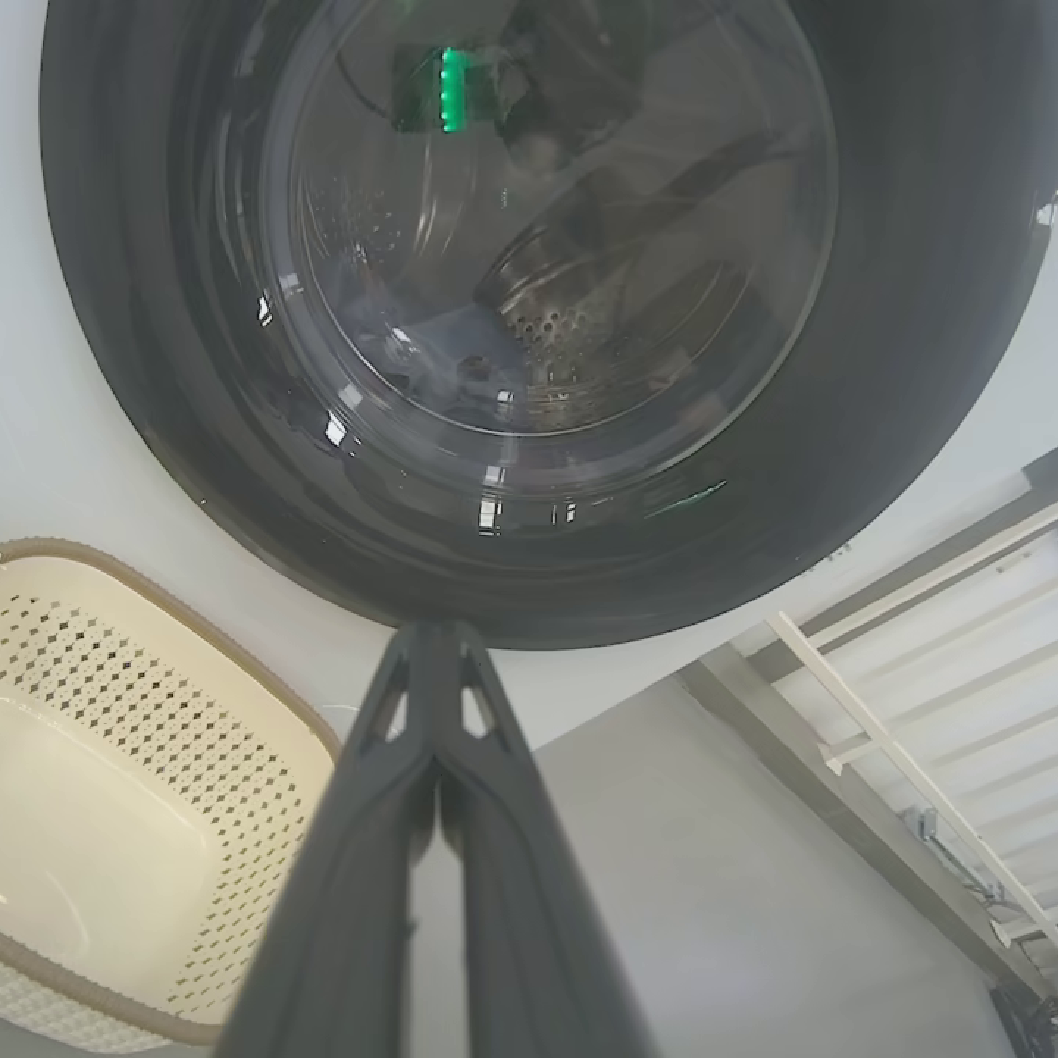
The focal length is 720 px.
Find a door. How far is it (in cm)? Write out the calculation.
Position in the image: (955, 294)
Opposite edges: (83, 325), (1016, 325)
Apparent size = 1016 - 83 = 933 px
Actual size ~ 47.5 cm
Depth = focal length * actual size / apparent size = 720 * 47.5 / 933 = 36.7 cm
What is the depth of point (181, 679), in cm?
52.1
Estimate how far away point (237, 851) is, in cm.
55.3
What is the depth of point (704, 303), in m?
0.393
